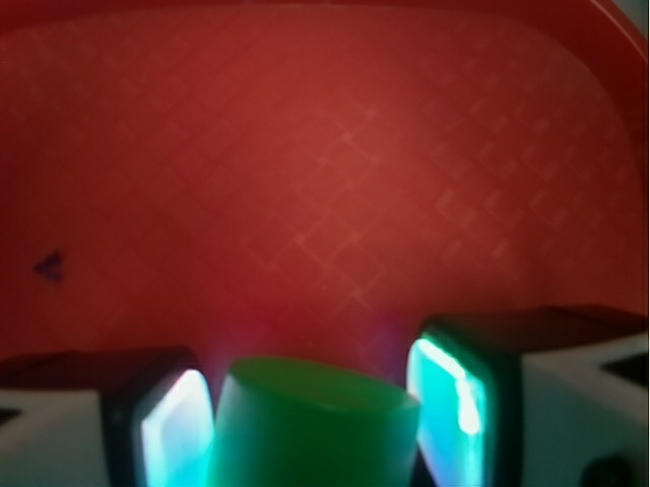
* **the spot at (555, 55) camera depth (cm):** 8
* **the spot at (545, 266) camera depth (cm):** 7
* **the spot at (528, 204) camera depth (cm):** 7
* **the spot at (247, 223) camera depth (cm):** 7
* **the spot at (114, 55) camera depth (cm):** 7
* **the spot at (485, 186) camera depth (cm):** 7
